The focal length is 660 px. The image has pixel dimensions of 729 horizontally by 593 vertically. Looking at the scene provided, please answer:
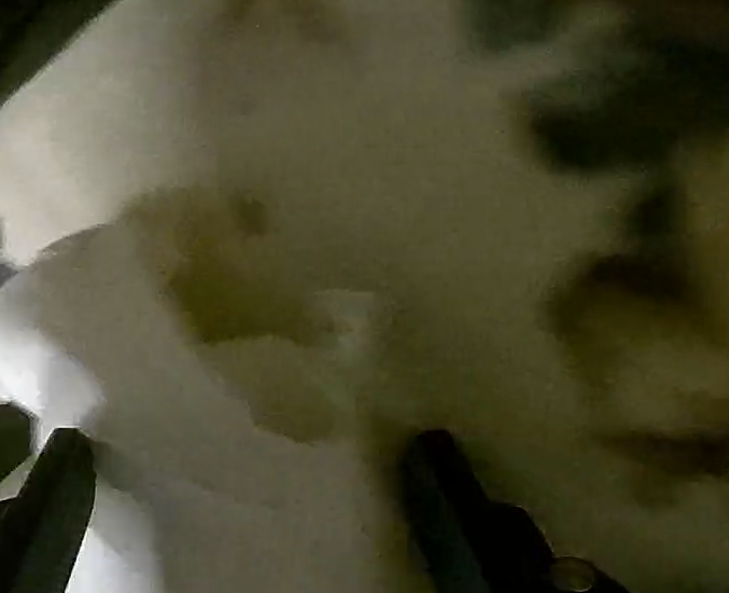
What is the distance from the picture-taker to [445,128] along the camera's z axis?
4.50 inches

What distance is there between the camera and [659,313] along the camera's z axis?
101mm

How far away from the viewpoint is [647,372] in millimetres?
103

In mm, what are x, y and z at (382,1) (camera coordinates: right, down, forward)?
(5, -55, 116)

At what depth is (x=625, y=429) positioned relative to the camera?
0.11 m

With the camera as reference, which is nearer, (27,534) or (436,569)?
(27,534)

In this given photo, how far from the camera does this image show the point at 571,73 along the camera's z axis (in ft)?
0.33

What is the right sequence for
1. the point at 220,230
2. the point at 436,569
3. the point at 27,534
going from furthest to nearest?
the point at 220,230
the point at 436,569
the point at 27,534

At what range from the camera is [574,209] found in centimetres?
10.5

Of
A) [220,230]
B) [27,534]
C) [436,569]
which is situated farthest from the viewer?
[220,230]

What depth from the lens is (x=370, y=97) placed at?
0.12 metres

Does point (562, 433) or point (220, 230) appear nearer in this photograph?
point (562, 433)

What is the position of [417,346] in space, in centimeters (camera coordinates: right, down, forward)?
(1.0, 0.9, 12.3)

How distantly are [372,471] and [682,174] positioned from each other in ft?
0.25

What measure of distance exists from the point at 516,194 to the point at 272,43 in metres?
0.06

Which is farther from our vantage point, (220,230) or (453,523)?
(220,230)

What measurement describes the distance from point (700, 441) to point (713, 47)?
0.06m

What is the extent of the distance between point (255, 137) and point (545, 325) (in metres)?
0.07

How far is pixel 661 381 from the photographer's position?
102mm

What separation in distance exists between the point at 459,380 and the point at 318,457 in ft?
0.10

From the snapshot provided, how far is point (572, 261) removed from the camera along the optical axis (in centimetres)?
10.7

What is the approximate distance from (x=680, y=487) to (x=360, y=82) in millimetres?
94

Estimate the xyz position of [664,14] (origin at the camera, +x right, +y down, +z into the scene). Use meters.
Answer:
(0.050, -0.043, 0.091)
